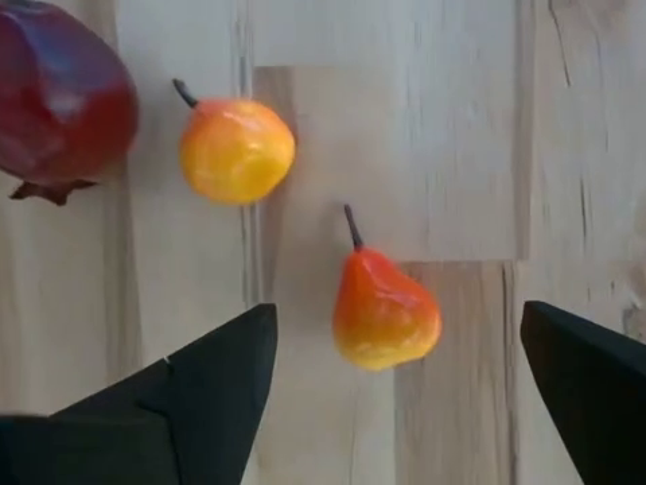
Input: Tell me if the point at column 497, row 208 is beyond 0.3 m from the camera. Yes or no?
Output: no
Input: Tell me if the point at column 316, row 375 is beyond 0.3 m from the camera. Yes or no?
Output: no
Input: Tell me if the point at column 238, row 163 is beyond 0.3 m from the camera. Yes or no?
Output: no
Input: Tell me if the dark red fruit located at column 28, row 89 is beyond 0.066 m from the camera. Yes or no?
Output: yes
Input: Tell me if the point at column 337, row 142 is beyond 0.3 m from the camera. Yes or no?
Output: no
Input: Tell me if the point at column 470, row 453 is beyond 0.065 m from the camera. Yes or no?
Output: yes
